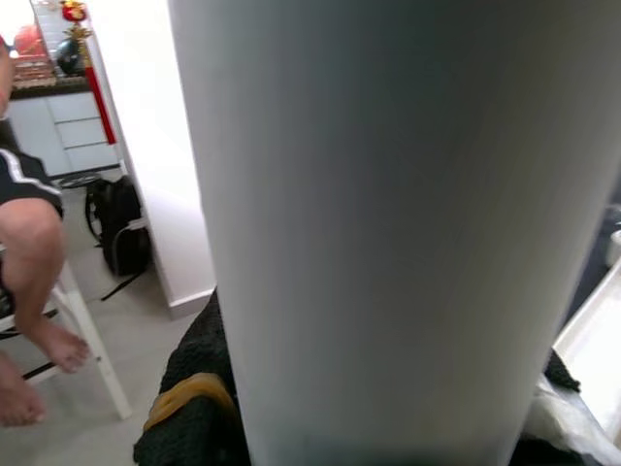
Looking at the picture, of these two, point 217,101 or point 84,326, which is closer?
point 217,101

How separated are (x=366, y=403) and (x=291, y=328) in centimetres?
1.7

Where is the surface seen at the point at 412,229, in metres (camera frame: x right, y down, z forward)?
(0.013, 0.000, 0.049)

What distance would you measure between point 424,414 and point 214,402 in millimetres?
34

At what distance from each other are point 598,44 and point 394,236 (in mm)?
32

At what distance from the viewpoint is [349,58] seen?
4.5 cm

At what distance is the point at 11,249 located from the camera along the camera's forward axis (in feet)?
2.708

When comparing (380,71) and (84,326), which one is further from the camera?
(84,326)

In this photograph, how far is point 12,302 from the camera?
864 mm

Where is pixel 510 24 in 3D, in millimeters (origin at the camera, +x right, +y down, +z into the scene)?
(22, -22, 43)

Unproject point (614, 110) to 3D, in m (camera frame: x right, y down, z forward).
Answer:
(0.037, -0.014, 0.048)

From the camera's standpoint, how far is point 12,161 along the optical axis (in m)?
0.879

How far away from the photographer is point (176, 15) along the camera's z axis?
0.054 meters

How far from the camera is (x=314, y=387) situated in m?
0.061

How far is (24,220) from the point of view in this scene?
82.0cm

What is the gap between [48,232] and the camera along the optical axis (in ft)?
2.742

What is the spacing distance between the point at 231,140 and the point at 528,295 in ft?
0.152

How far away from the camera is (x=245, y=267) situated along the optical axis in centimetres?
5.8

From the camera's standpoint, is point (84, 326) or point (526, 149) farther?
point (84, 326)

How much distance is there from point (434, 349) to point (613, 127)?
37 mm
